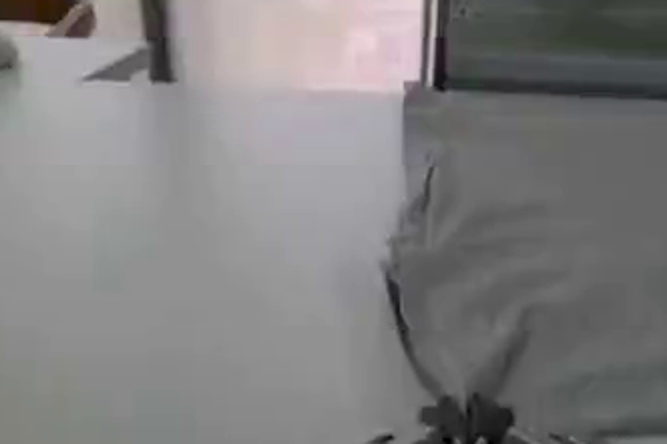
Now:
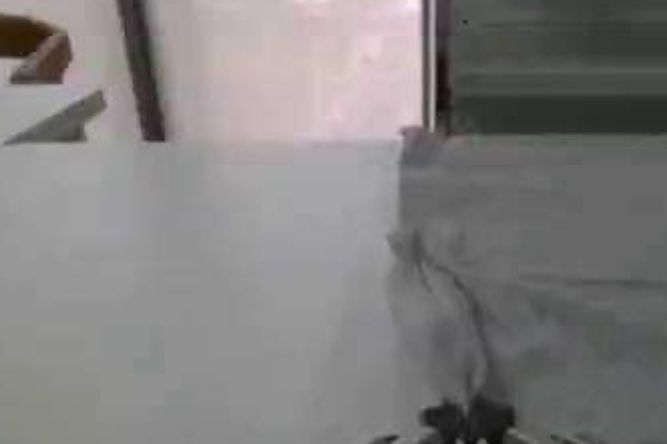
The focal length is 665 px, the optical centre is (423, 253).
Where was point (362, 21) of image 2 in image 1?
[366, 5]
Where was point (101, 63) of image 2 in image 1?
[117, 32]
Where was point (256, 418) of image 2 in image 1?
[314, 241]
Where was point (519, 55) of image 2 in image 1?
[510, 42]
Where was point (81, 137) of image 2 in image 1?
[132, 83]
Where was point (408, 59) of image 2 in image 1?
[408, 44]
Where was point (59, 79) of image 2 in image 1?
[84, 42]
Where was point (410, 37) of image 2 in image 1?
[411, 23]
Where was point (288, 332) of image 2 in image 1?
[330, 200]
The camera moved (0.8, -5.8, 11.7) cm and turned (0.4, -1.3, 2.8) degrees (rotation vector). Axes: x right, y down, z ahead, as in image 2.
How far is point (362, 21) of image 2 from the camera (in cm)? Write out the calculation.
Match in image 1: (366, 5)
Lens distortion: small
With the camera's turn undone = (366, 5) rotated by (-0.4, 1.3, -2.8) degrees = (369, 13)
Shift in y = 13 − 21 = -8 px, too small to triangulate
Depth ≈ 154.6 cm
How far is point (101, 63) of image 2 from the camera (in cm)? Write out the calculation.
Match in image 1: (117, 32)
Lens distortion: small
With the camera's turn undone = (117, 32) rotated by (-0.4, 1.3, -2.8) degrees = (126, 54)
Shift in x = 126 − 101 = 25 px
Pixels from centre = 126 − 423 = -297 px
Depth = (focal length × move right − pixels from centre × move ahead) ÷ shift = (665 × 0.8 − (-297) × 11.7) ÷ 25 = (532 − (-3474.9)) ÷ 25 = 4006.9 ÷ 25 = 160.3 cm
